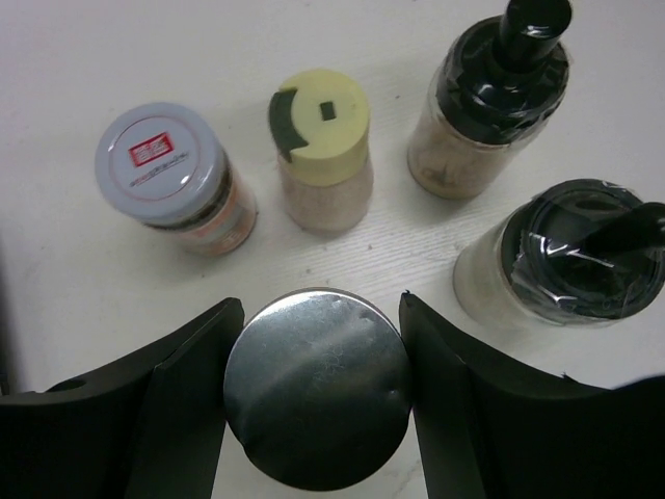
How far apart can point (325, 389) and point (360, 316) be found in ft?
0.070

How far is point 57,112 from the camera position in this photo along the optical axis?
31.1 centimetres

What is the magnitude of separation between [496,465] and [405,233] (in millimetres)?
227

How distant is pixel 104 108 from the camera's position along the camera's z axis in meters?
0.311

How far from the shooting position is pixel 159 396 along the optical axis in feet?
0.266

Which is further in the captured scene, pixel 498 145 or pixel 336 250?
pixel 336 250

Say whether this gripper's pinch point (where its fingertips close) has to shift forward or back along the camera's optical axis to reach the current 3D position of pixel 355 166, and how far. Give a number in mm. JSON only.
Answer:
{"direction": "forward", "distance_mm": 55}

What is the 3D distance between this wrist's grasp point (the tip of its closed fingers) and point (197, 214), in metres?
0.095

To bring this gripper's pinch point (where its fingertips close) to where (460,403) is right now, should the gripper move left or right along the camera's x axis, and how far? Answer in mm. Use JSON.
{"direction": "right", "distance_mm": 30}

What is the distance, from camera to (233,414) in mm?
108

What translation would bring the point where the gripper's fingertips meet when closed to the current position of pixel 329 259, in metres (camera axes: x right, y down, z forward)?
(0.002, -0.015, 0.133)

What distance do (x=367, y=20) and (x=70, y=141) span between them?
0.248 metres

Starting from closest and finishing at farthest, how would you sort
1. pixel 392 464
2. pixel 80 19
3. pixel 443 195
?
pixel 392 464
pixel 443 195
pixel 80 19

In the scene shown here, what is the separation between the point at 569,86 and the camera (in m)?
0.306

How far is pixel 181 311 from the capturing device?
277 mm

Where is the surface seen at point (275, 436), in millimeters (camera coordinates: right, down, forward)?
(-15, 48, 106)

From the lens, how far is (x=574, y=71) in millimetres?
308

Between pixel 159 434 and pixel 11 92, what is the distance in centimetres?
35.9

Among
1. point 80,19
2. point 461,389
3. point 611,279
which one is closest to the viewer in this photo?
point 461,389

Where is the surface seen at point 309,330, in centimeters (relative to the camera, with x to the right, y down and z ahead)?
(-0.7, 2.1, 11.2)

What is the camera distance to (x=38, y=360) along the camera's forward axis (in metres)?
0.273

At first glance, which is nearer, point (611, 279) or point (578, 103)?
point (611, 279)

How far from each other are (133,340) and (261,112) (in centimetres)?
18.6

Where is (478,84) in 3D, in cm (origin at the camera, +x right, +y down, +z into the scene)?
(6.6, -7.7, 18.5)

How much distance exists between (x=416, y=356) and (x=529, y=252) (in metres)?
0.080

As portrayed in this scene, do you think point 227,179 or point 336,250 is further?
point 336,250

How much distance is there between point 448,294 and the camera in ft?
0.904
